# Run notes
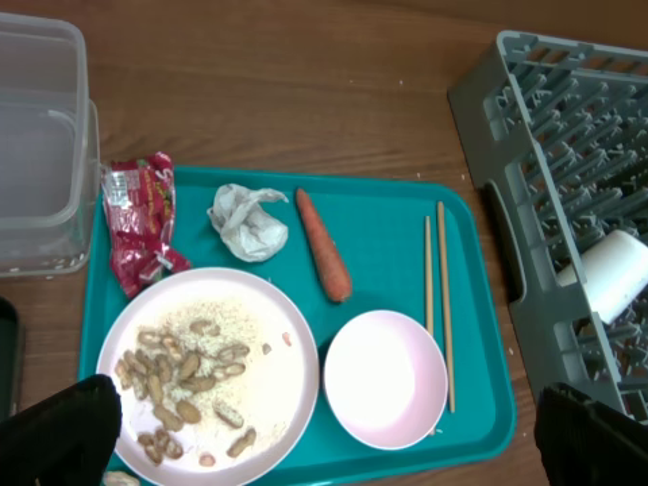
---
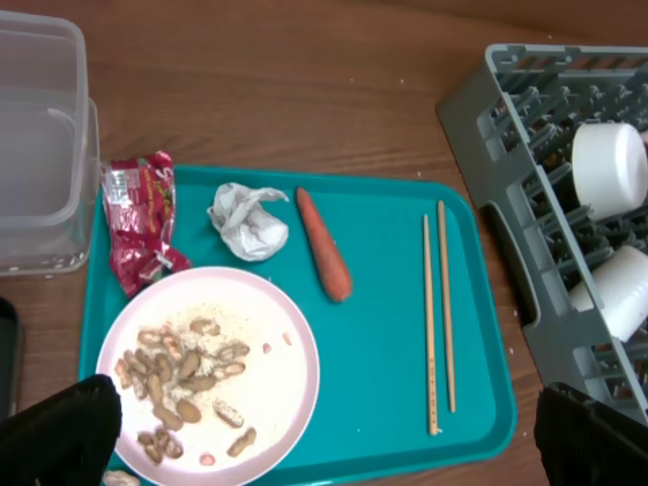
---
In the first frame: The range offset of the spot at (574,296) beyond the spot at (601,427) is 37.1 centimeters.
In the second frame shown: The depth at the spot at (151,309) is 38.5 centimeters.
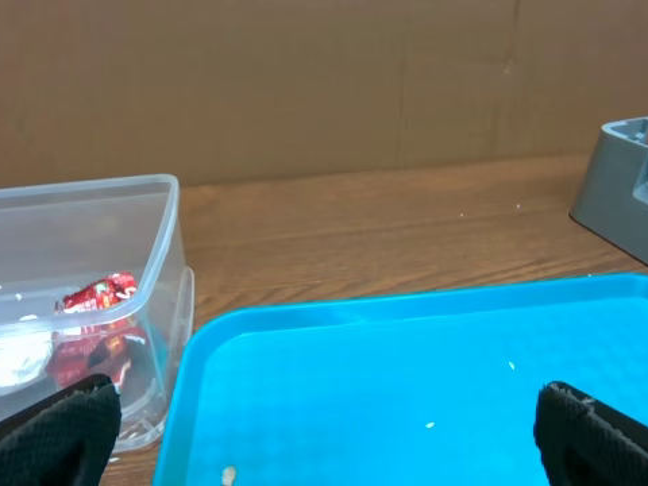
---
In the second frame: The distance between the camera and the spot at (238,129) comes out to 49.9 centimeters.
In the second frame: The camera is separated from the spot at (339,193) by 50.2 centimeters.
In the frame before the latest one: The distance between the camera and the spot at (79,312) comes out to 38.4 centimeters.
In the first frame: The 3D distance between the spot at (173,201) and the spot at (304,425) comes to 23.7 centimeters.
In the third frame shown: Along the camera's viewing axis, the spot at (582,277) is 37.6 centimeters out.
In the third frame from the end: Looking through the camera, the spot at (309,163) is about 51.1 centimeters away.
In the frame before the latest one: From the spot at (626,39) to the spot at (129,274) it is 91.6 centimeters.
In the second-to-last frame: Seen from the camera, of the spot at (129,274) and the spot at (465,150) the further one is the spot at (465,150).
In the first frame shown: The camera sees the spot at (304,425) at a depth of 38.8 centimeters.
